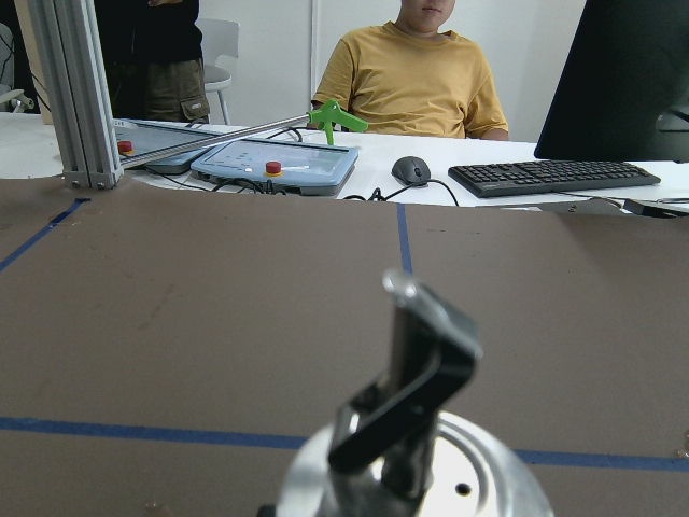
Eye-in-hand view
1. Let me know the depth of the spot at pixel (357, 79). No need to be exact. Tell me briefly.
1477 mm from the camera.
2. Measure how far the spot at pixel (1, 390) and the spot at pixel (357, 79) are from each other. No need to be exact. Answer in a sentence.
It's about 1319 mm.
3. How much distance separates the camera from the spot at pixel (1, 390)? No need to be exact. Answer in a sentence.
It's 346 mm away.
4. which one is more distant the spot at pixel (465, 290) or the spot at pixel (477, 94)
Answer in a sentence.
The spot at pixel (477, 94) is the farther one.
